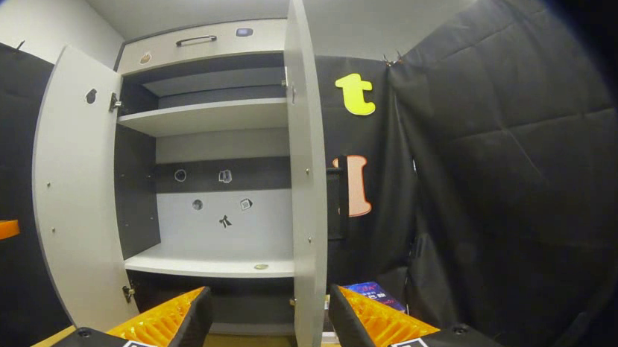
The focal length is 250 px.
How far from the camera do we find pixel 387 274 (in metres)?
0.50

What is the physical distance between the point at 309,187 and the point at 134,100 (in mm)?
300

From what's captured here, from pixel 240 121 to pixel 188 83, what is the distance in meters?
0.11

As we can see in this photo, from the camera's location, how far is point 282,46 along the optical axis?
0.25 metres

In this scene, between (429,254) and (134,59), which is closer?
(134,59)

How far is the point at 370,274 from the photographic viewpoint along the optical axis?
0.51m

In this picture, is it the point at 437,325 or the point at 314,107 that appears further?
the point at 437,325

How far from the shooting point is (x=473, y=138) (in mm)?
334

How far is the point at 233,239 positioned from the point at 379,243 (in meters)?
0.34

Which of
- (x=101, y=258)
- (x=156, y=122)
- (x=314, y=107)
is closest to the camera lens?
(x=314, y=107)

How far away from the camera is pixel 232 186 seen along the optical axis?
33.7 cm

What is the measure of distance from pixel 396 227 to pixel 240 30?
51.8 centimetres

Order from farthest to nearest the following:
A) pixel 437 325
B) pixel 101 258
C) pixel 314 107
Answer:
pixel 437 325
pixel 101 258
pixel 314 107

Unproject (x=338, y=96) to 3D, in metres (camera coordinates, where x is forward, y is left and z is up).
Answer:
(0.559, -0.078, 0.213)

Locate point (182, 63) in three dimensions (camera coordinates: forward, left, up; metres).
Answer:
(0.233, 0.145, 0.156)

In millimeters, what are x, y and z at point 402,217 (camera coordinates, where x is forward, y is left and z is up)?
(512, -216, -109)

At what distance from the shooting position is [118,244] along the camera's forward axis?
0.695 ft

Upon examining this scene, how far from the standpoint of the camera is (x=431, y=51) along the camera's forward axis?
395 millimetres

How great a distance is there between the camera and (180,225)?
0.33m

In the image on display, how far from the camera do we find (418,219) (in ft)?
1.63

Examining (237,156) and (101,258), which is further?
(237,156)

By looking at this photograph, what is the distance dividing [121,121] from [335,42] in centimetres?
65.3

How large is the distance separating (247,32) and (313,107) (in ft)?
0.69
